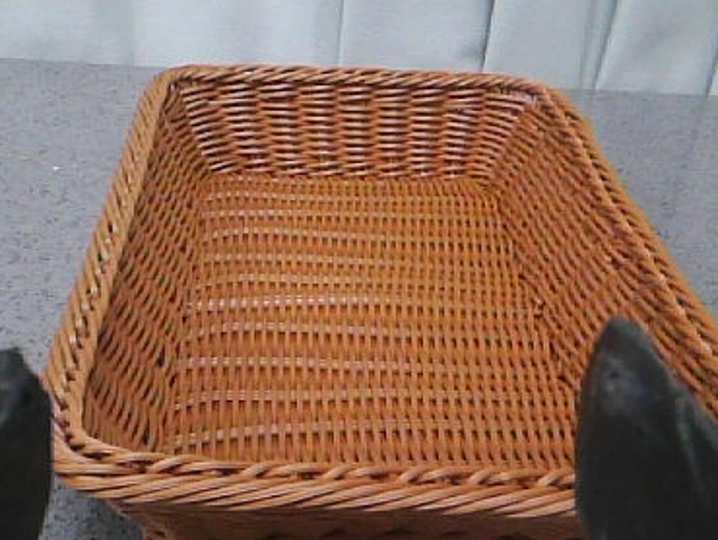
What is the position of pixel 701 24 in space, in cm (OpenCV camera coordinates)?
(27.1, -19.5, 75.5)

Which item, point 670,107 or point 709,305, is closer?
point 709,305

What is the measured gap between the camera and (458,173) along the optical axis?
577 mm

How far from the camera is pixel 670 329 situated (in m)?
0.377

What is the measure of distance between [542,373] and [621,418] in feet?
1.078

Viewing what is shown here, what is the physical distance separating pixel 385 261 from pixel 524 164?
0.355ft

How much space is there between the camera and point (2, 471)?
0.093m

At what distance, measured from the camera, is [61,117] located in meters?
0.635

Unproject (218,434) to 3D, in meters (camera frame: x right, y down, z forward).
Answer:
(-0.055, 0.064, 0.375)

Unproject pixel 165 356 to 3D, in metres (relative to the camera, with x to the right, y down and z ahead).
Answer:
(-0.081, 0.036, 0.400)

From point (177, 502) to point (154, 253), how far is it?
0.576 ft

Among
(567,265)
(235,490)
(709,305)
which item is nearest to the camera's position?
(235,490)

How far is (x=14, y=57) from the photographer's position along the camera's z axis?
0.712 metres

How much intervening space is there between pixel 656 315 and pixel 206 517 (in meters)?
0.199

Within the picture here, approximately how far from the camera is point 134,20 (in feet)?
2.329

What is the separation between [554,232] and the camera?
480 mm

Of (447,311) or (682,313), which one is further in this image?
(447,311)

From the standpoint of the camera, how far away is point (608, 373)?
0.105 m

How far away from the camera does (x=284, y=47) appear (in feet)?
2.400

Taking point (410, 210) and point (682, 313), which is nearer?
point (682, 313)

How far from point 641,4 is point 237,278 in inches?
17.12

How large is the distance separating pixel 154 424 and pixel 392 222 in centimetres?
21.0

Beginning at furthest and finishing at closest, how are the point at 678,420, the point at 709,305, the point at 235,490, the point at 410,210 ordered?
the point at 410,210 > the point at 709,305 > the point at 235,490 > the point at 678,420
